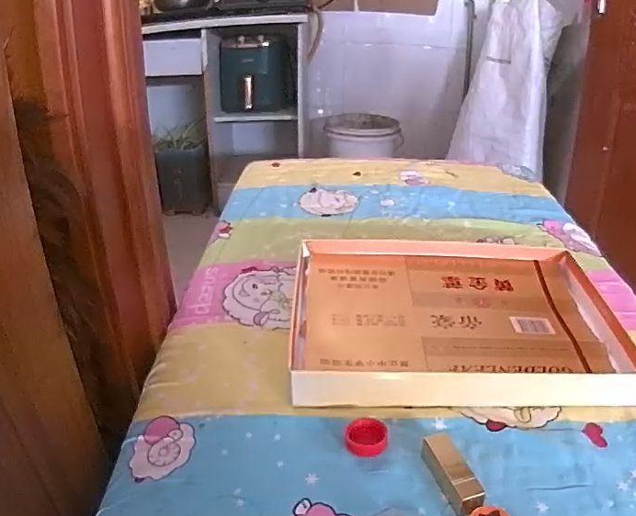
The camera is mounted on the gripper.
Query: Camera-to-spot at pixel (228, 177) range in centimeters? Number only.
Result: 214.4
Query: Does the spot at pixel (155, 293) fall at a range of less than 31 cm from the camera?
Result: no
Query: how far the spot at pixel (320, 56) from the spot at pixel (506, 239)
I need it in centimeters. Number only.
Result: 179.4
Query: Work out how far the spot at pixel (506, 239) is from the camera's viewpoint. I need it in centimeters. Number only.
Result: 68.7
